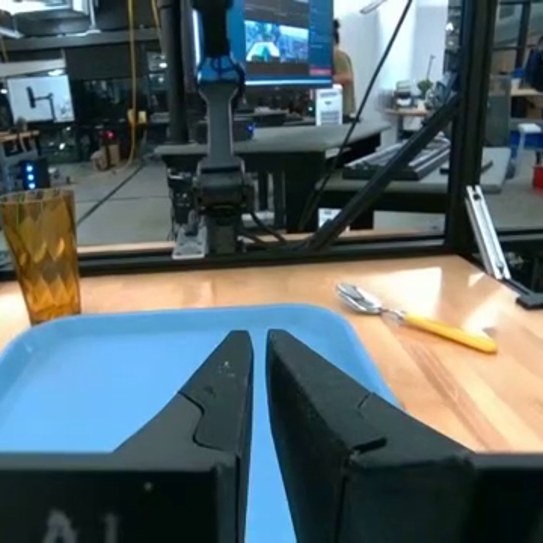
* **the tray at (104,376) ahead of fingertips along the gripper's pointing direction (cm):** 32.9
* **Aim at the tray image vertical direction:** down
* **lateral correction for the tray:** left
